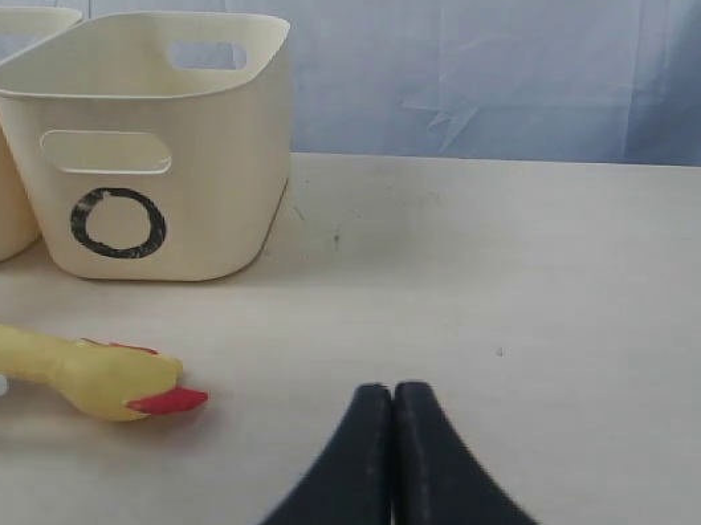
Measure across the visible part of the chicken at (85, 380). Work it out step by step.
True size ≈ 3.9 cm
Edges: (80, 410), (92, 340)
Size in the image = sqrt((92 - 80)^2 + (410 - 340)^2) = 71 px
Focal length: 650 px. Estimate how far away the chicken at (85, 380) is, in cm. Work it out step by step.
Depth = focal length * true size / size in the image = 650 * 3.9 / 71 = 35.7 cm
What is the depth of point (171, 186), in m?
0.437
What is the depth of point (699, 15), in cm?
72.9
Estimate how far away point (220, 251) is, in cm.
47.6
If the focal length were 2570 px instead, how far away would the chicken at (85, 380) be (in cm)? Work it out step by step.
Depth = focal length * true size / size in the image = 2570 * 3.9 / 71 = 141.2 cm
